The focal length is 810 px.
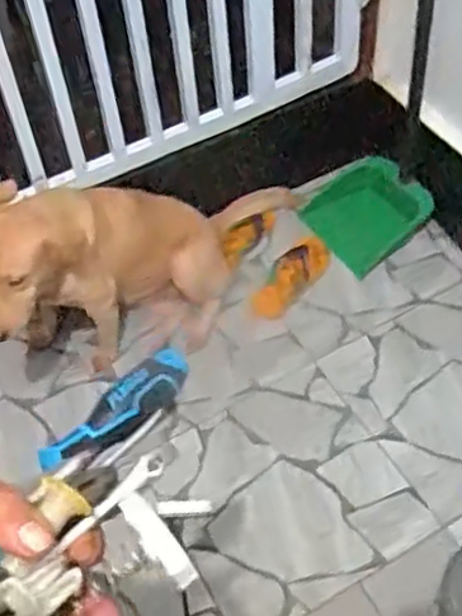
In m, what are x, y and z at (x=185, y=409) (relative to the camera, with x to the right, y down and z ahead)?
(-0.089, 0.198, 1.617)

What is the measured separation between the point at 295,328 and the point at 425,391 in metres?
0.29

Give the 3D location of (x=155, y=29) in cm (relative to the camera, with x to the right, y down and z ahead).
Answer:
(-14.9, -54.8, 156.8)

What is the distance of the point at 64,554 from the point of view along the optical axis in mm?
452

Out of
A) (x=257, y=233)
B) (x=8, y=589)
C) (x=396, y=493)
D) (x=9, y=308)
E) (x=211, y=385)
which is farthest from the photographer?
(x=257, y=233)

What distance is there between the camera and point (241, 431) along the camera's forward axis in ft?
5.22

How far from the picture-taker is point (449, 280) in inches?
70.90

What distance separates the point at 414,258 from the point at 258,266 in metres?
0.35

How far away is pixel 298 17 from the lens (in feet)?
5.44

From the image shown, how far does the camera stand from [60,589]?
0.42m

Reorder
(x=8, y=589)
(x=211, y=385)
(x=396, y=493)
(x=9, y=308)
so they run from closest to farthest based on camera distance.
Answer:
1. (x=8, y=589)
2. (x=9, y=308)
3. (x=396, y=493)
4. (x=211, y=385)

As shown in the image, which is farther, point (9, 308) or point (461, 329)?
point (461, 329)

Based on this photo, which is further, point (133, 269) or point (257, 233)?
point (257, 233)

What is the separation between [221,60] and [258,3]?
0.13m

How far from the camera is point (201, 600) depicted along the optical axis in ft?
4.58

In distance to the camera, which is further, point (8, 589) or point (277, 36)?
point (277, 36)

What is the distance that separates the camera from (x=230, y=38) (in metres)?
1.63

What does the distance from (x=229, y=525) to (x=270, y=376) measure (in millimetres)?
320

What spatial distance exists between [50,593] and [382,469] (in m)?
1.17

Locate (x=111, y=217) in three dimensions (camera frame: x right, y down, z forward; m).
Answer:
(-0.223, -0.168, 1.500)

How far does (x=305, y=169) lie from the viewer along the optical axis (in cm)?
199.5

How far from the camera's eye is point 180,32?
1569mm

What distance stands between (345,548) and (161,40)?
1017mm
